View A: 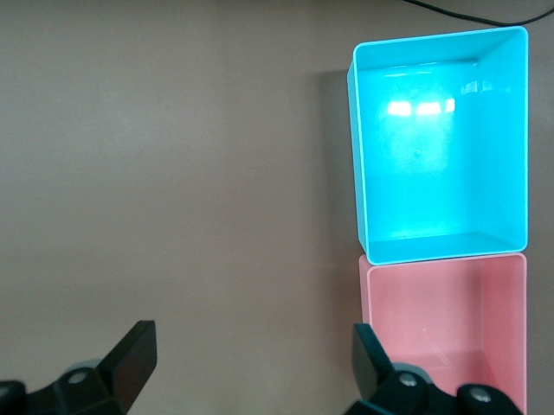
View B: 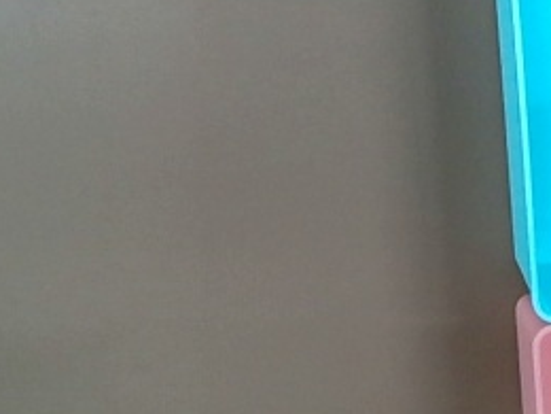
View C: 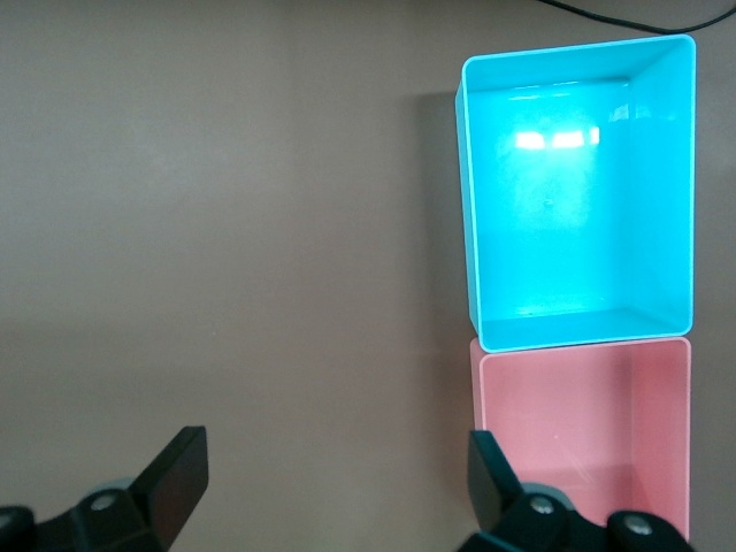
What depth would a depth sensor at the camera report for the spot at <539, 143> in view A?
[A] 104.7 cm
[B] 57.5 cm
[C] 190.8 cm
B
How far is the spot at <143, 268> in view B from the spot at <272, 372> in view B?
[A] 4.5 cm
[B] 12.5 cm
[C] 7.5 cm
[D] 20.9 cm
B
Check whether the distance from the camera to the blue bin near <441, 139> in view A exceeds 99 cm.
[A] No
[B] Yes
A
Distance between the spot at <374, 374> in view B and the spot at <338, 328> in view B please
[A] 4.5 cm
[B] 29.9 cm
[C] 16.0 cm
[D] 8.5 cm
A
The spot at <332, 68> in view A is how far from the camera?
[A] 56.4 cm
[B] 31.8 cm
A
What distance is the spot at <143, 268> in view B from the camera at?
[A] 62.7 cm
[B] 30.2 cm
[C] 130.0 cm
A
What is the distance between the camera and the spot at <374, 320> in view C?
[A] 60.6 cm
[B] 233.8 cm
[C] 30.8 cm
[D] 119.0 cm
A
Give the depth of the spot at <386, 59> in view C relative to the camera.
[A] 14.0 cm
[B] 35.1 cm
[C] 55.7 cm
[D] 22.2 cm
C
